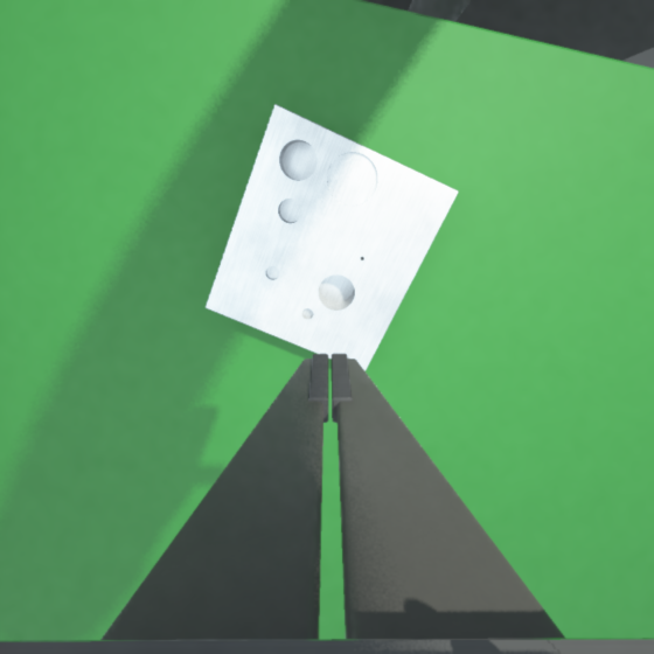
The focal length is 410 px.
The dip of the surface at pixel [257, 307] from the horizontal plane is 0°.
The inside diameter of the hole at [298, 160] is 3.3 centimeters.
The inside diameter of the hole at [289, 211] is 2.2 centimeters.
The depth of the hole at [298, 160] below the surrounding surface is 2.3 centimeters.
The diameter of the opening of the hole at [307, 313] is 1.2 centimeters.
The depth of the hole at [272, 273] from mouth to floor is 0.6 centimeters.
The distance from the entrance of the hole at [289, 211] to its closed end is 1.3 centimeters.
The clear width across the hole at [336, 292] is 3.5 centimeters.
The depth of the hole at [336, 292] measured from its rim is 2.9 centimeters.
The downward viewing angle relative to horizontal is 70°.
